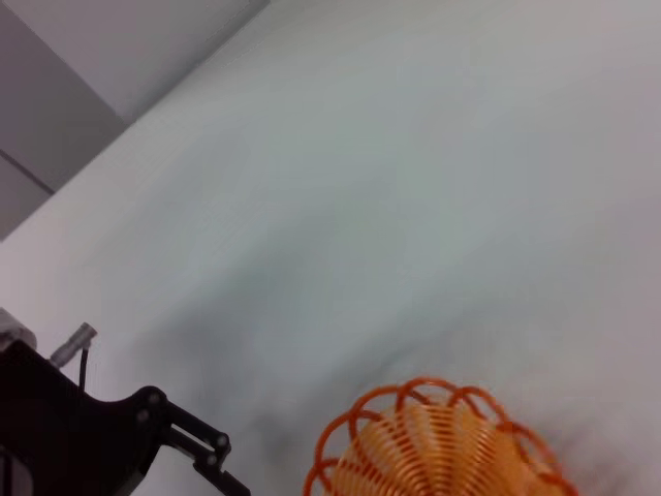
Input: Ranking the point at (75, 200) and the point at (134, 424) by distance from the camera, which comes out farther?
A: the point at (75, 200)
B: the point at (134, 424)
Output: A
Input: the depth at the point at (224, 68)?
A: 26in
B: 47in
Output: A
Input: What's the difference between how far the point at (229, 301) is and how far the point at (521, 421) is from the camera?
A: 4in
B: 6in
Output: B
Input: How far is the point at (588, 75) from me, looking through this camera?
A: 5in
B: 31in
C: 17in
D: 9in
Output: C
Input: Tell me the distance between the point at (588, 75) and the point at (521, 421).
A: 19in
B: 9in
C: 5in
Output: B
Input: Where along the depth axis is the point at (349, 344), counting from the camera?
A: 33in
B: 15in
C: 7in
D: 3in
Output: B
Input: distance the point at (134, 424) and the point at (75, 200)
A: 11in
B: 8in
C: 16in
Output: C
